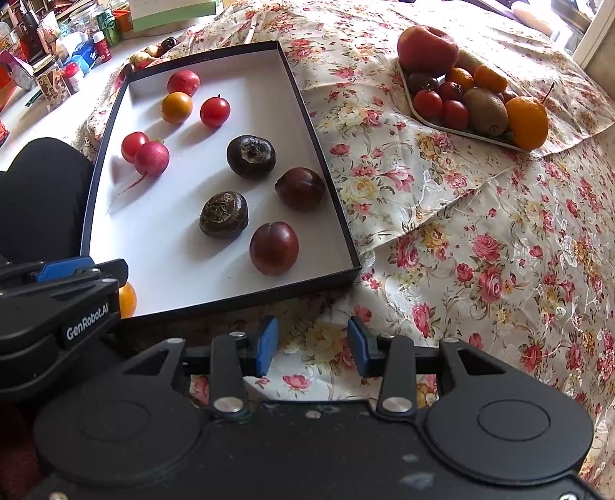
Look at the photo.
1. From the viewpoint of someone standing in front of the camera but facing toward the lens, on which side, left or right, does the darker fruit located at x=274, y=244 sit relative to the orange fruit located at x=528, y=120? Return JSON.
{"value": "right"}
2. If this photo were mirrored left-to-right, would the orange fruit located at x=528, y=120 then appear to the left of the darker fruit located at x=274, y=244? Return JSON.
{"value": "yes"}
